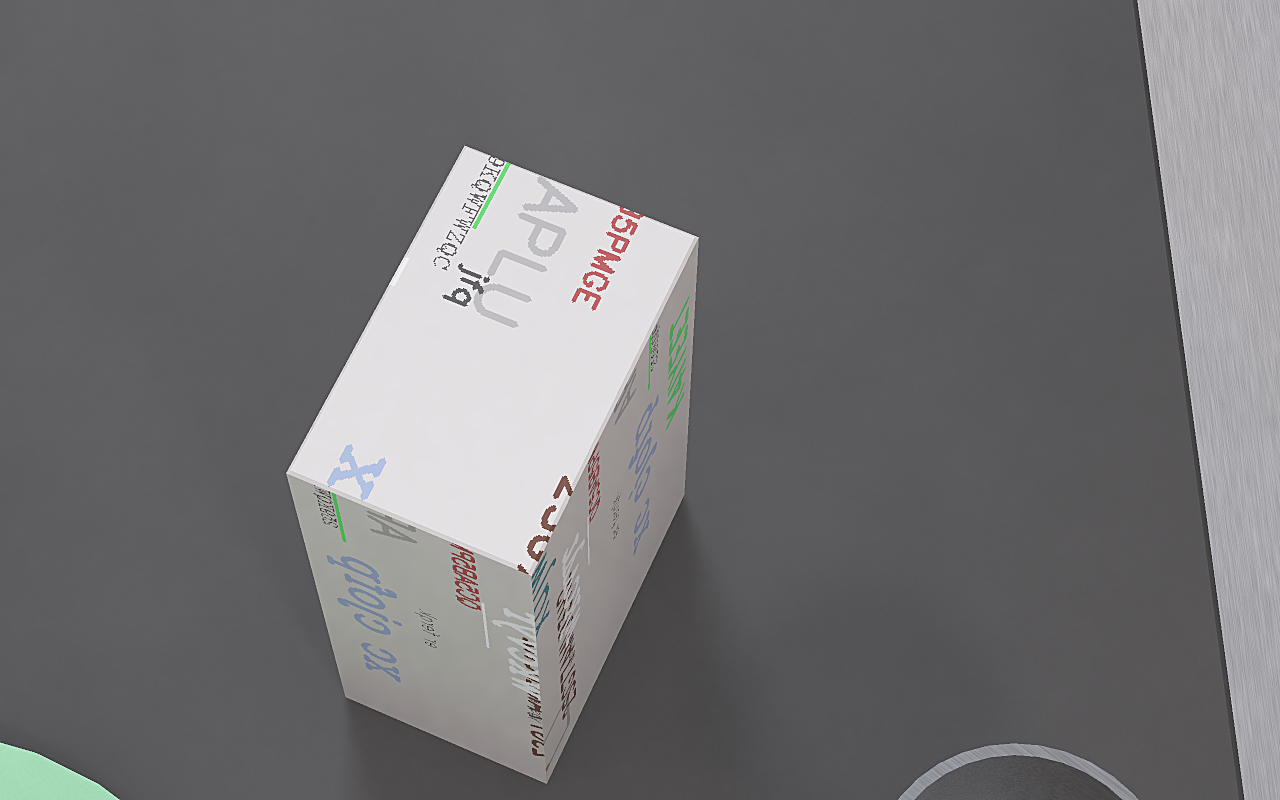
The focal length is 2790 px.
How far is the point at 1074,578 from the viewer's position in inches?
31.77

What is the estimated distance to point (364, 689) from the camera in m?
0.774

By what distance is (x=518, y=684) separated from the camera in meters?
0.711

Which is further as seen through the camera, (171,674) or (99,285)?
(99,285)

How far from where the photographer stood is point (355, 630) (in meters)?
0.730

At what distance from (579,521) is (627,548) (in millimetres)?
87

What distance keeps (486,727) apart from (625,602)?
0.192ft

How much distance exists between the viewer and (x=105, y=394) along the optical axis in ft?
2.722

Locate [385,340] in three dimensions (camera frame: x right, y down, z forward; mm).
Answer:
(-60, -14, 661)

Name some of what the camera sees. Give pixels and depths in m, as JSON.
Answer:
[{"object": "box", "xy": [501, 460], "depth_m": 0.648}]

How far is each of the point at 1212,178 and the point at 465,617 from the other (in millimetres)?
1015

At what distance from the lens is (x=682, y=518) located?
81.4 cm

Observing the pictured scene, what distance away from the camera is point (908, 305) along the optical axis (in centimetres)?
84.4

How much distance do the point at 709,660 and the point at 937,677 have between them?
0.065m

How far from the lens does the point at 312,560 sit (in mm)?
695

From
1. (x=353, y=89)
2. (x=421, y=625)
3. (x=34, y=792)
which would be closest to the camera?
(x=421, y=625)

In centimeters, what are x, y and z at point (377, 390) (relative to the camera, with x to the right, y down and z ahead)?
(-6.2, -0.2, 65.5)

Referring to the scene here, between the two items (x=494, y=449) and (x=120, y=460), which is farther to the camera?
(x=120, y=460)
